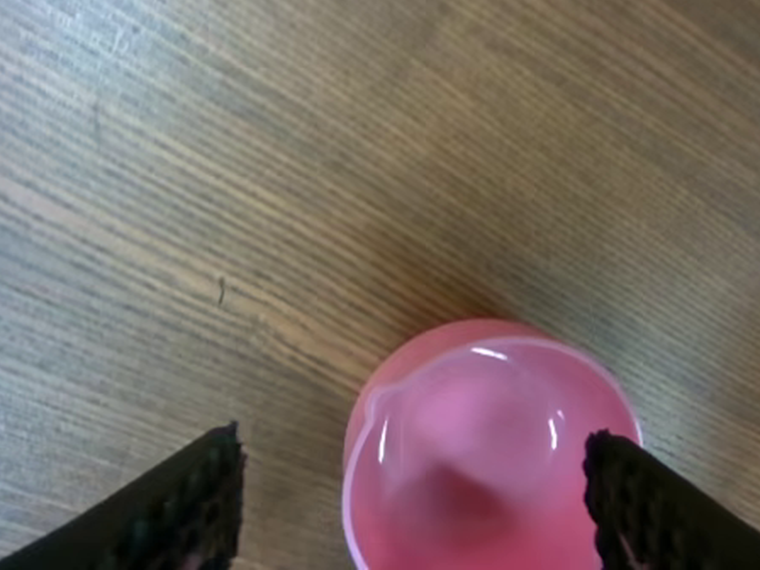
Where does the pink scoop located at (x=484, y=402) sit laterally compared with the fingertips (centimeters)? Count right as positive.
1.7
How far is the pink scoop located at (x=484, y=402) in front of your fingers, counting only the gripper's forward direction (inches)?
2.0
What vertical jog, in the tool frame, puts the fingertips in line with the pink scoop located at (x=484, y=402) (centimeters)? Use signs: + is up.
-3.0
